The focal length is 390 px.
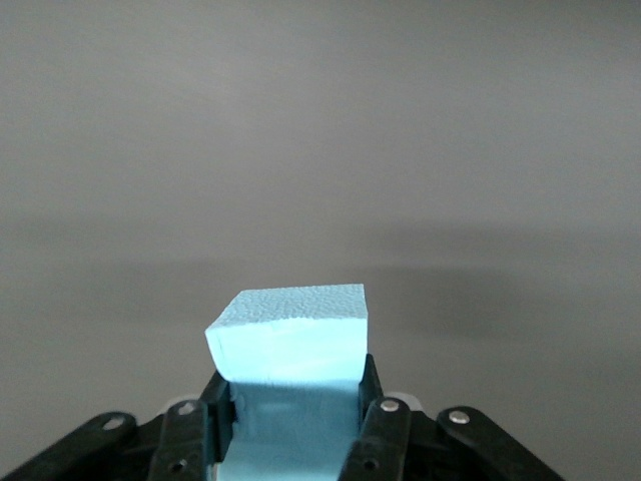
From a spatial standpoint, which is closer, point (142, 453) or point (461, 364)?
point (142, 453)

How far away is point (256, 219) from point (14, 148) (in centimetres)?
26.0

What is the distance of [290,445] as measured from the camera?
0.145 metres

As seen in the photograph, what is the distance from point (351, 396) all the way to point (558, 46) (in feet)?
1.187

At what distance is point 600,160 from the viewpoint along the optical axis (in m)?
0.360

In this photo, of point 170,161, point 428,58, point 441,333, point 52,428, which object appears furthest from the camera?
point 52,428

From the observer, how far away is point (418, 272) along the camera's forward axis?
15.69 inches

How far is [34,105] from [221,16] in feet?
0.687

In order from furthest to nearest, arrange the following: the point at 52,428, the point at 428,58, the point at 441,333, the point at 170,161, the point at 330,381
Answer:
the point at 52,428 > the point at 441,333 > the point at 170,161 > the point at 428,58 > the point at 330,381

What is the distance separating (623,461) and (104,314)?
607 mm

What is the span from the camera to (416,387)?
431 mm

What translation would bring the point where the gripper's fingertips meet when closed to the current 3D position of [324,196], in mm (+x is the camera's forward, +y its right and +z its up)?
(222, 11, 110)

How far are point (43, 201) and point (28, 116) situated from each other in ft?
0.281

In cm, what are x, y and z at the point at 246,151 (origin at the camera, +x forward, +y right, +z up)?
(38.1, -7.5, 9.1)

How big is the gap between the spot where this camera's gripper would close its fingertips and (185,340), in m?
0.312

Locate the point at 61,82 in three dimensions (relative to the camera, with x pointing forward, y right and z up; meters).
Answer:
(0.376, -0.256, 0.158)

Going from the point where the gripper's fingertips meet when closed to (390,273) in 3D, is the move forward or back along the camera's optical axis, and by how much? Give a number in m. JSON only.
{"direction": "forward", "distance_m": 0.237}

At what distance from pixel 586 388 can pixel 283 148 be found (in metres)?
0.410

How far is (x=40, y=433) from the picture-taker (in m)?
0.483

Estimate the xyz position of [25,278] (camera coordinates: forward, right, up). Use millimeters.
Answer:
(431, -334, -37)

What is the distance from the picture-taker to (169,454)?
0.299 ft

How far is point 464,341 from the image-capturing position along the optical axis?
414 mm

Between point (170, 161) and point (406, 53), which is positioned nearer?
point (406, 53)

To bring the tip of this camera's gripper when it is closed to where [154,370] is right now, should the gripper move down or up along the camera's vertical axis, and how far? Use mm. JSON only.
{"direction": "down", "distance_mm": 84}

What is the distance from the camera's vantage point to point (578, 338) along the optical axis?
0.404 m

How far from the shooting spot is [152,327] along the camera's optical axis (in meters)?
0.435
